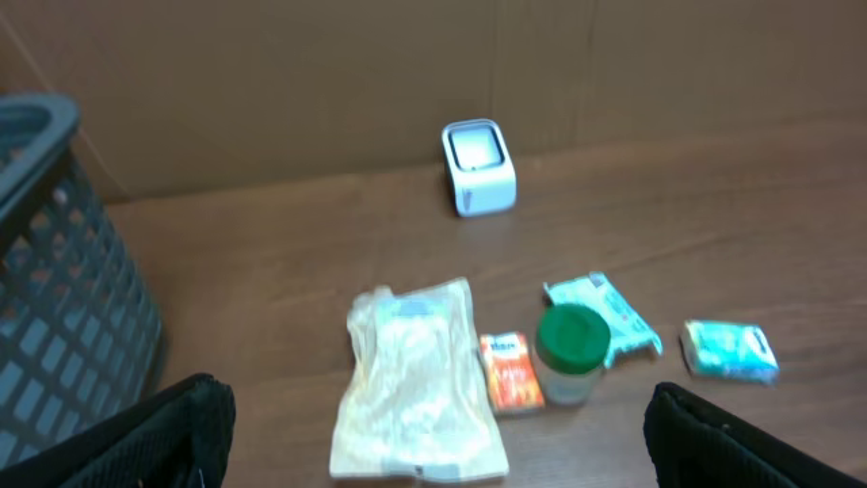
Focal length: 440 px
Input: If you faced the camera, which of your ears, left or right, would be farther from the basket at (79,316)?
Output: Left.
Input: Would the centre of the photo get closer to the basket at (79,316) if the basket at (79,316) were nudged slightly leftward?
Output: No.
